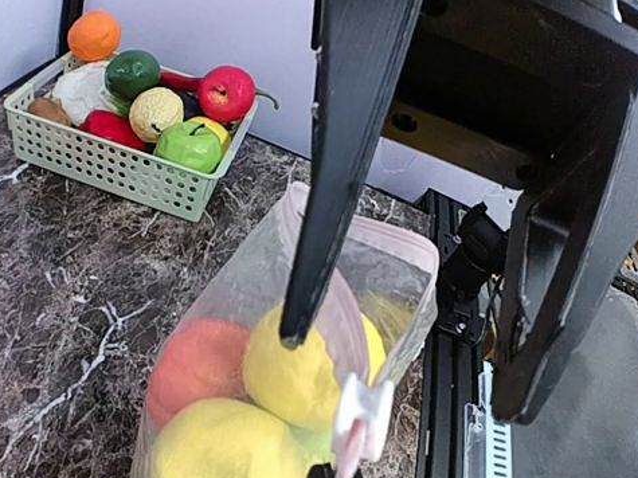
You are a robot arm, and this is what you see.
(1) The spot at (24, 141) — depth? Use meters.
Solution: 0.482m
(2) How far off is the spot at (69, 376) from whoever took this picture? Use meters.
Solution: 0.362m
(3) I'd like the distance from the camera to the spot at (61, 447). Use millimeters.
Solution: 317mm
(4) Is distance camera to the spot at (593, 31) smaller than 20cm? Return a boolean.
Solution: true
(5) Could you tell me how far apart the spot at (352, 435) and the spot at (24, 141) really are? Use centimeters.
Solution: 56.7cm
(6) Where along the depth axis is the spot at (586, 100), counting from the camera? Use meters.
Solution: 0.094m
